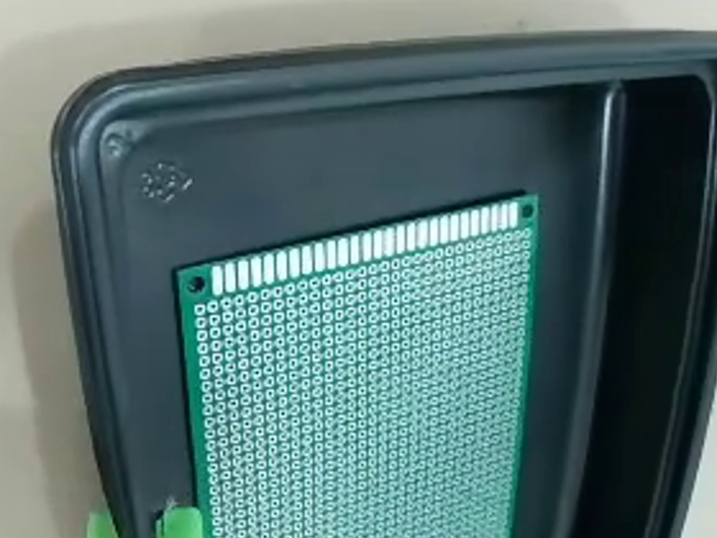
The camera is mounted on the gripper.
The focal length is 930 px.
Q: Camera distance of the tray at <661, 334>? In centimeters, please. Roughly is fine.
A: approx. 19 centimeters
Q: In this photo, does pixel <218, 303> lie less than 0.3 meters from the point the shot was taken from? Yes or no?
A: yes
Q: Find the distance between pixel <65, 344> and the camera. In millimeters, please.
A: approx. 144 millimeters
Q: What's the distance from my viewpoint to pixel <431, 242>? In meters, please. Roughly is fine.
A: approx. 0.16 meters
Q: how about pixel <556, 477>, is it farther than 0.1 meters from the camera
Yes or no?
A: yes
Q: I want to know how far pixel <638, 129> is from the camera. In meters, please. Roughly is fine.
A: approx. 0.18 meters
